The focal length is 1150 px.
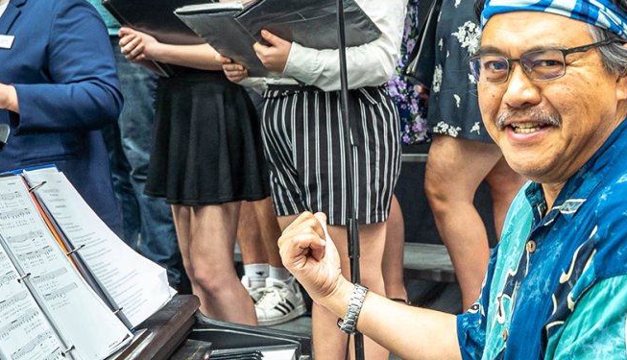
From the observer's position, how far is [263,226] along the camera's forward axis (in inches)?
151

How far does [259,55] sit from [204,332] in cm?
88

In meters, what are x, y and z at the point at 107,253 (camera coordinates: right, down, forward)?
(-0.33, 0.12, 1.87)

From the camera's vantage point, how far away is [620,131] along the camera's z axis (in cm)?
144

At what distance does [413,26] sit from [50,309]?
216 cm

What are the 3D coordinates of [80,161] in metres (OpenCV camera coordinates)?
(-0.56, -0.04, 2.79)

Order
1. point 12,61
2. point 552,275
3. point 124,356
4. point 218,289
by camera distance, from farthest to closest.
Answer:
point 218,289 → point 12,61 → point 124,356 → point 552,275

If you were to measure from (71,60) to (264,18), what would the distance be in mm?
513

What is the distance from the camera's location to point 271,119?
3020mm

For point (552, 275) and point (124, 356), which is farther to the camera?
point (124, 356)

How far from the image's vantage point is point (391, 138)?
3009 millimetres

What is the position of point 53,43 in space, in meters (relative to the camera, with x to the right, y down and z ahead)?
(-0.61, -0.32, 2.73)

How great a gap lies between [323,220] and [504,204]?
1.61 meters

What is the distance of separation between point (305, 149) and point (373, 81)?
256 millimetres

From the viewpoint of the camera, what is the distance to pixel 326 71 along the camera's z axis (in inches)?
112

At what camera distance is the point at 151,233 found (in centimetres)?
411

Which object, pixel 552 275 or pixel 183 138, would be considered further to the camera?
pixel 183 138

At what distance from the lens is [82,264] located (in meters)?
1.74

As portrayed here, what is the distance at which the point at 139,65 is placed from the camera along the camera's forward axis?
12.6 feet

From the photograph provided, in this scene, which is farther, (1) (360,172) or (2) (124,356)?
(1) (360,172)

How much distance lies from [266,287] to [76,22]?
51.3 inches

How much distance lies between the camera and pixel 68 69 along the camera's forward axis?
2713 mm

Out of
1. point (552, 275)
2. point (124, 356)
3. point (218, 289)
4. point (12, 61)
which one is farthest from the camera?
point (218, 289)
